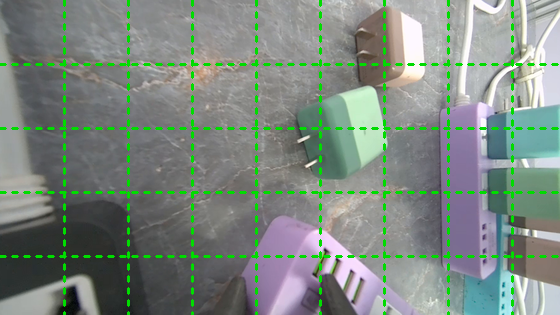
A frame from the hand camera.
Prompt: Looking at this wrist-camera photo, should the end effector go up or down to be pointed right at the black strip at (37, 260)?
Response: In the picture, up.

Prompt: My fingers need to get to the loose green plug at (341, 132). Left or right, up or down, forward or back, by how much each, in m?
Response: Roughly 0.034 m to the right, 0.053 m up and 0.045 m forward.

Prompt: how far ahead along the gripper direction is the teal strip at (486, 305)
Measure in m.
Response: Roughly 0.083 m ahead of the tips.

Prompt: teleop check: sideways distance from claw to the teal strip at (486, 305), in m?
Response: It comes to 0.233 m to the right.

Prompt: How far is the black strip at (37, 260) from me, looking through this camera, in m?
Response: The depth is 0.051 m.

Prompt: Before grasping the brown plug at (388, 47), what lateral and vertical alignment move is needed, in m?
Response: 0.073 m to the right and 0.091 m up in the end effector's frame.

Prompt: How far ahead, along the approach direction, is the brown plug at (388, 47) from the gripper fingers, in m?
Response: About 0.094 m, forward only.

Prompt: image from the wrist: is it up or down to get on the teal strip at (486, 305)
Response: Head down to aim at the teal strip at (486, 305).

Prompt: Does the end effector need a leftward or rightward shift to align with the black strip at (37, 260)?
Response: Left for the black strip at (37, 260).

